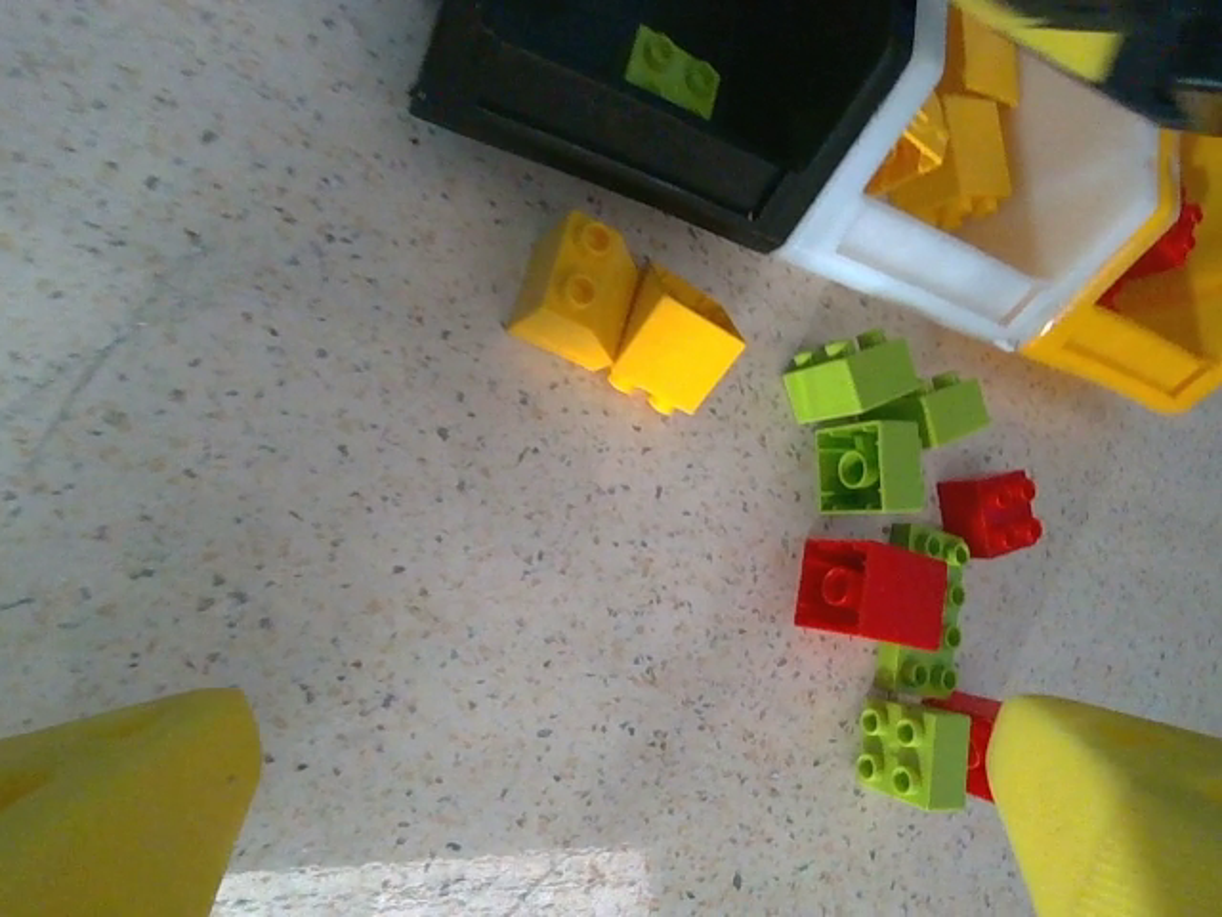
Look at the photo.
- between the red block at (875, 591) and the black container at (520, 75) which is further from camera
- The red block.
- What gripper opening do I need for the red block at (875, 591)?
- 3.1cm.
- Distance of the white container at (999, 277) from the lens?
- 26.8cm.
